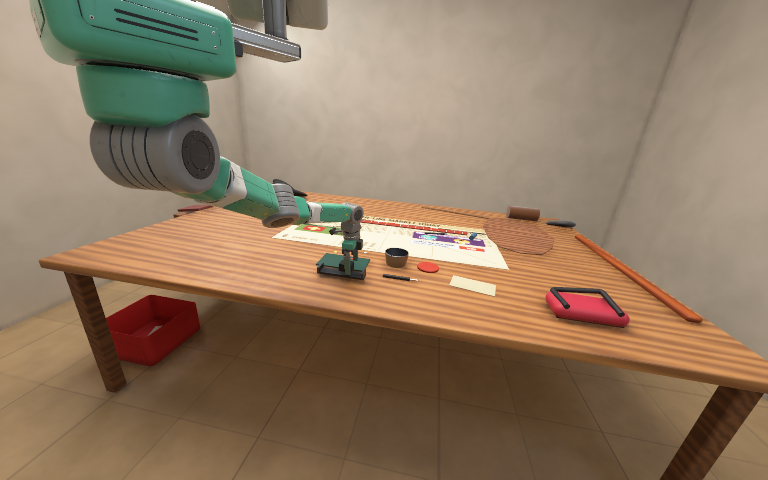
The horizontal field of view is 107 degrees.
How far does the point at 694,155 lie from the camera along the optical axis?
7.703ft

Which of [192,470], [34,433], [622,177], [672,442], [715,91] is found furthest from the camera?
[622,177]

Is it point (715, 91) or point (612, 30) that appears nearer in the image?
point (715, 91)

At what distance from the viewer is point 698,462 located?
95.6cm

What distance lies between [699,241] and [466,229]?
6.273 ft

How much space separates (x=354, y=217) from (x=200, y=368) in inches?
53.03

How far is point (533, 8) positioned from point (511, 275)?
2.960 m

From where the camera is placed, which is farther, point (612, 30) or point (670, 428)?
point (612, 30)

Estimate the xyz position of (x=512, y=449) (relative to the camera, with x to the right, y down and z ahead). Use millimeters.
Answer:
(587, 957, 1305)

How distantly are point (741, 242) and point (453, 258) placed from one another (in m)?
2.102

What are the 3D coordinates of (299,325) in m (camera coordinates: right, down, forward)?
(-0.597, 0.604, 2.019)

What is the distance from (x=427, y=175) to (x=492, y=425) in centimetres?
268.7

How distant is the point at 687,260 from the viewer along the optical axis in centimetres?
229.0

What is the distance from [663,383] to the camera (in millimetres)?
1743

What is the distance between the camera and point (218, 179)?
50.5 cm

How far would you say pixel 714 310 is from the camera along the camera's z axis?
2033 millimetres

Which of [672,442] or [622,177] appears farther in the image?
[622,177]

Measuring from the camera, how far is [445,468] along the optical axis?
1.211 meters

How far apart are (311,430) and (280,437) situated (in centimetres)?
13.5

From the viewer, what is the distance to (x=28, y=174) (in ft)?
5.944

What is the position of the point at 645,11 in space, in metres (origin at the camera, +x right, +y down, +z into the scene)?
(2.419, -2.114, 2.645)

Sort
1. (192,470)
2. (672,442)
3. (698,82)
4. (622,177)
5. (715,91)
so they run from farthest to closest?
(622,177), (698,82), (715,91), (672,442), (192,470)

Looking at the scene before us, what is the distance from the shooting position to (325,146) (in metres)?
3.594
